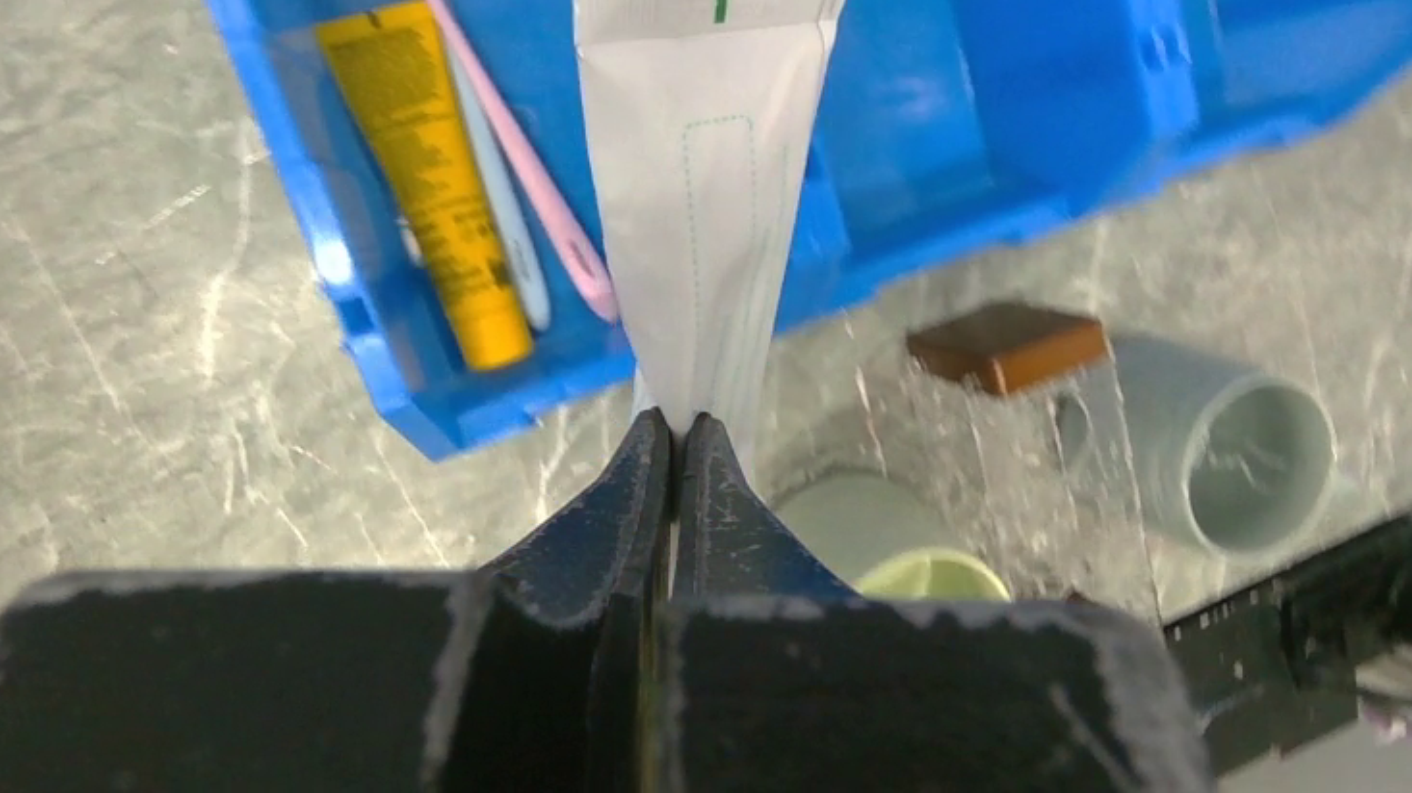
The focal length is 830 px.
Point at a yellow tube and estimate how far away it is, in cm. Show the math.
Location: (380, 47)
Edge pixels: (368, 13), (522, 356)
Apparent size = √((522 - 368)² + (356 - 13)²) = 376 px
True size ≈ 14.9 cm
Distance = focal length × true size / apparent size = 830 × 14.9 / 376 = 32.9 cm
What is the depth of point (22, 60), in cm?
30.9
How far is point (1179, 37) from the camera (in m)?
0.311
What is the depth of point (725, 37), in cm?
12.1
